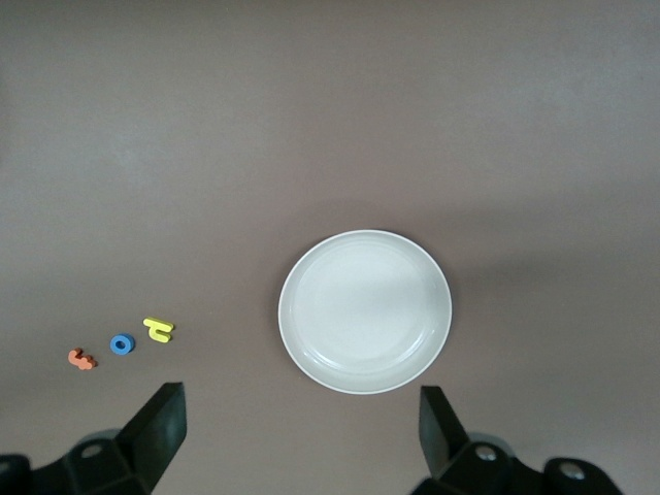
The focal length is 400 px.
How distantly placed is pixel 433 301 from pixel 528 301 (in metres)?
0.119

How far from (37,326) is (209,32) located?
39.9 cm

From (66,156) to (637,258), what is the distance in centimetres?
66.8

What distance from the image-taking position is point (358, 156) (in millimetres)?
443

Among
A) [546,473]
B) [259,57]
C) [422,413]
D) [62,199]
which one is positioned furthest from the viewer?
[62,199]

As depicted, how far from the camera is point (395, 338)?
0.481 m

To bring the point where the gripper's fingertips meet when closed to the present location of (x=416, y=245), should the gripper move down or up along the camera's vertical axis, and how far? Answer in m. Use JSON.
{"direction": "up", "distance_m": 0.063}

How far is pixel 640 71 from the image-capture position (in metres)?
0.429

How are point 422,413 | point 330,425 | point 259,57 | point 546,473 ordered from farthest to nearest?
point 330,425
point 259,57
point 422,413
point 546,473

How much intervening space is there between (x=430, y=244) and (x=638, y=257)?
25.0 cm

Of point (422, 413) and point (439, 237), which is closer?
point (422, 413)

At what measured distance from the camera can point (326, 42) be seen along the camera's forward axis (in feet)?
1.376

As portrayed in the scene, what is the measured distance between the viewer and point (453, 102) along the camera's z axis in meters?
0.433

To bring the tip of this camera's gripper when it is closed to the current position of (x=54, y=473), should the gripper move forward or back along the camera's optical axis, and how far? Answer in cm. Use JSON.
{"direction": "back", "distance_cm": 6.2}

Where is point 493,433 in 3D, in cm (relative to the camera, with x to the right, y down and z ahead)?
(20.8, 23.9, 51.3)

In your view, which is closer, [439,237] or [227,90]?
[227,90]

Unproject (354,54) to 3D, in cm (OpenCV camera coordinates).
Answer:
(2.3, -20.7, 42.2)

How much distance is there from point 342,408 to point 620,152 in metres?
0.444

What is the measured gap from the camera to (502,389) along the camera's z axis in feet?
1.641

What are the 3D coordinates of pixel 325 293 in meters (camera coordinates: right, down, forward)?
(-0.008, 0.052, 0.468)

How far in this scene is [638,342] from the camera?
490 millimetres

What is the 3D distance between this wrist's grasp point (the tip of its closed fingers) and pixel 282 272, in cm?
31.0

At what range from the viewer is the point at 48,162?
44.0 cm

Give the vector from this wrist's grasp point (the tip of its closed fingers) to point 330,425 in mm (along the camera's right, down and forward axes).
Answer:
(8, 166, 345)

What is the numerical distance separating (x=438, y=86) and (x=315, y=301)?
0.277 m

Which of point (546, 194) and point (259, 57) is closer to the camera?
point (259, 57)

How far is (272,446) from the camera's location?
1.686ft
